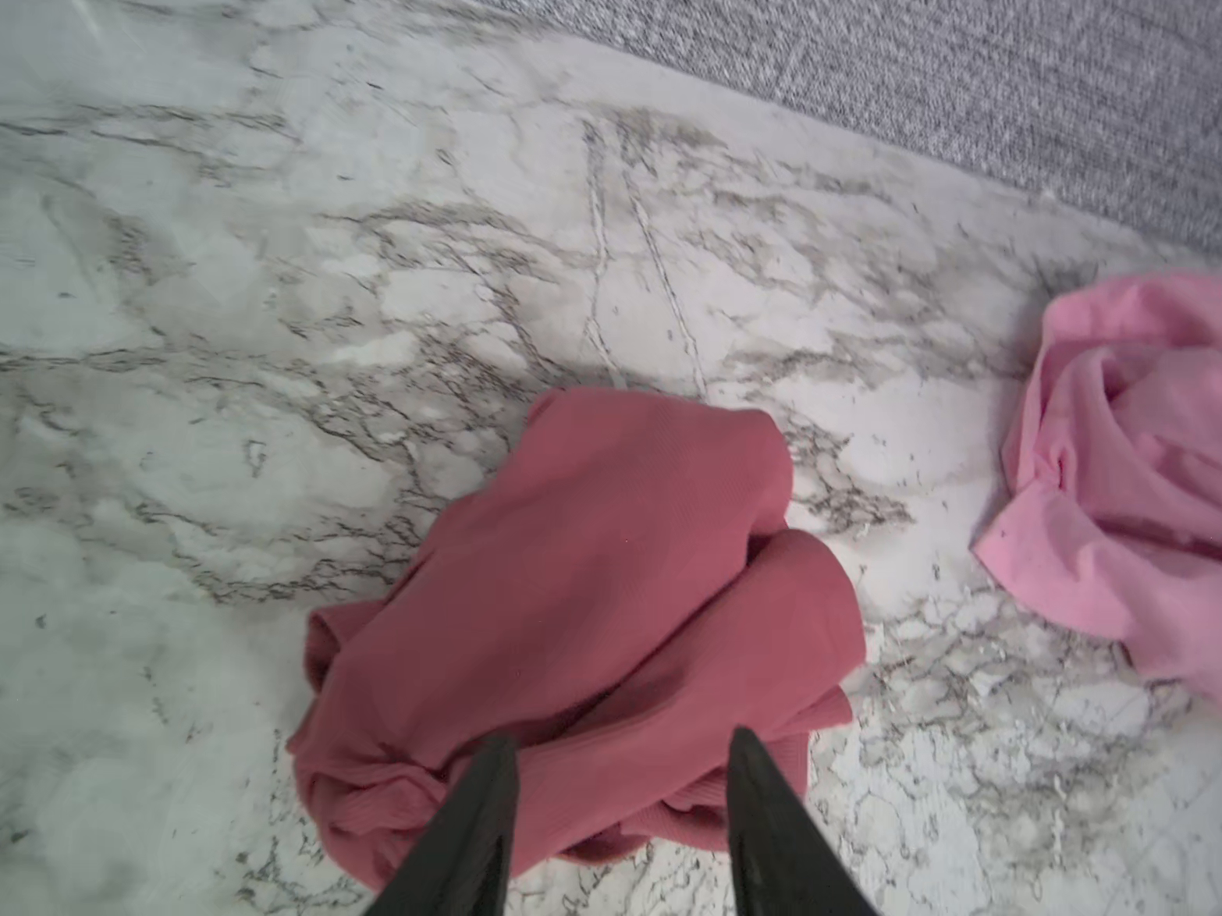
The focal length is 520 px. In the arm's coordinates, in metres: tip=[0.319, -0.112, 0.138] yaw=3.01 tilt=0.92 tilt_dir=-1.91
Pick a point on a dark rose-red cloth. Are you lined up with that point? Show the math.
Dark rose-red cloth: pixel (577, 563)
Going straight down, the gripper lands at: (551, 743)
Gap right in the image ≈ 0.006 m
Gap up in the image ≈ 0.050 m
Image right, in the arm's axes = (cos(yaw), sin(yaw)) = (cos(3.01), sin(3.01)) = (-0.991, 0.131)
Image up, in the arm's axes = (-sin(yaw), cos(yaw)) = (-0.131, -0.991)
Move = gap right × image right + gap up × image up = 0.006 × (-0.991, 0.131) + 0.050 × (-0.131, -0.991) = (-0.012, -0.049) m
New position = tip + move = (0.319, -0.112) + (-0.012, -0.049) = (0.307, -0.161) m
Length of the move = √((-0.012)² + (-0.049)²) = 0.050 m
Lined up (within 0.02 m)? 0.050 ≥ 0.02, so no
